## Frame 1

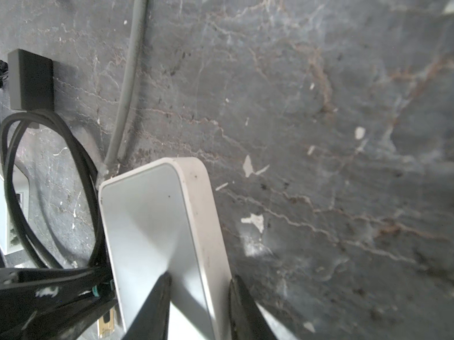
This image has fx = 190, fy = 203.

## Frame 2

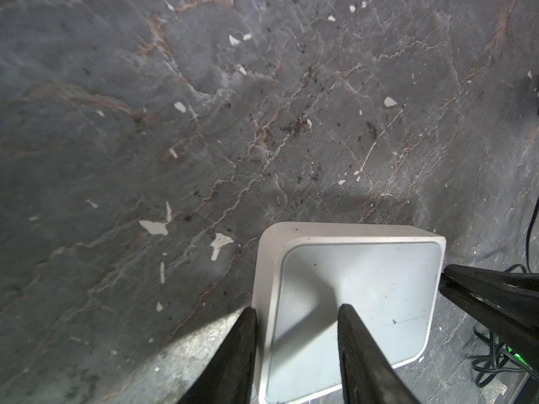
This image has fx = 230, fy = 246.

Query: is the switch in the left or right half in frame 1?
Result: left
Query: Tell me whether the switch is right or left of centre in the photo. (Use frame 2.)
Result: right
